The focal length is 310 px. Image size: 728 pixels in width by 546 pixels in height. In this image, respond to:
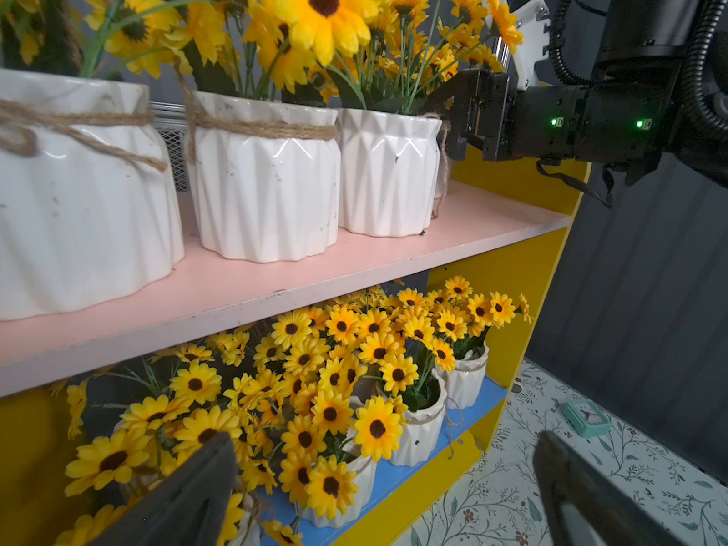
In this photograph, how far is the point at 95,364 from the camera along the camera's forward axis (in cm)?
12.2

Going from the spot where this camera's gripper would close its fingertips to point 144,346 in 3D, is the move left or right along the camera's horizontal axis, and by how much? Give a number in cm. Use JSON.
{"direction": "left", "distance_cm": 9.5}

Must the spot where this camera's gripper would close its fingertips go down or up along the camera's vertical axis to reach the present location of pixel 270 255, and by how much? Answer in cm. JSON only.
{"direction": "up", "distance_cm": 6.0}

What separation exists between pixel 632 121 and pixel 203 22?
11.27 inches

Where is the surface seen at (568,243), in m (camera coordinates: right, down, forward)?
(0.477, -0.065, 0.682)

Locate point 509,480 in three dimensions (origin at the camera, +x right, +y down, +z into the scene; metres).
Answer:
(0.241, 0.320, 0.489)

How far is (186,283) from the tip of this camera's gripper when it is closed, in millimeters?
121

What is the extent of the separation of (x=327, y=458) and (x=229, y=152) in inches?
8.69

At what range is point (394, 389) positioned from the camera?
0.283 metres

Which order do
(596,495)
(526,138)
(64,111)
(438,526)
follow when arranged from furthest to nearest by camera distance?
(438,526) → (526,138) → (64,111) → (596,495)

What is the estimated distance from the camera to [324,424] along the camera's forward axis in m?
0.251

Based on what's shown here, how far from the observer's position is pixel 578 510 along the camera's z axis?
7.0cm

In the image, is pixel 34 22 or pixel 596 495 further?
pixel 34 22

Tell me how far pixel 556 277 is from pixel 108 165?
2.703ft

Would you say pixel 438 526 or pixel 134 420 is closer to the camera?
pixel 134 420

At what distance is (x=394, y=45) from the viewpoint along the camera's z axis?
0.726 ft

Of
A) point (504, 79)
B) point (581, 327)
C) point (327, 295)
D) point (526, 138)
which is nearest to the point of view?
point (327, 295)

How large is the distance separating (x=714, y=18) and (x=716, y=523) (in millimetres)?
669

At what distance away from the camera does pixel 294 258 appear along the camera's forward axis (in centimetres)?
18.6

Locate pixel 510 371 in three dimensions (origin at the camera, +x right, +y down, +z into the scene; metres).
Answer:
(0.225, 0.141, 0.453)

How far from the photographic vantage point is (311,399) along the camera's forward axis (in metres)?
0.260

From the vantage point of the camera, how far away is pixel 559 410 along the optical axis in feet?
2.029

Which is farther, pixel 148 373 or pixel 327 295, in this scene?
pixel 148 373

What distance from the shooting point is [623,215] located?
1.936 ft

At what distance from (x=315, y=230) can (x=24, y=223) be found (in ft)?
0.377

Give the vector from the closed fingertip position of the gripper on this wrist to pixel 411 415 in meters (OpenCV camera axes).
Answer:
(0.044, 0.089, 0.222)

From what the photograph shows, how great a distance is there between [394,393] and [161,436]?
0.573 ft
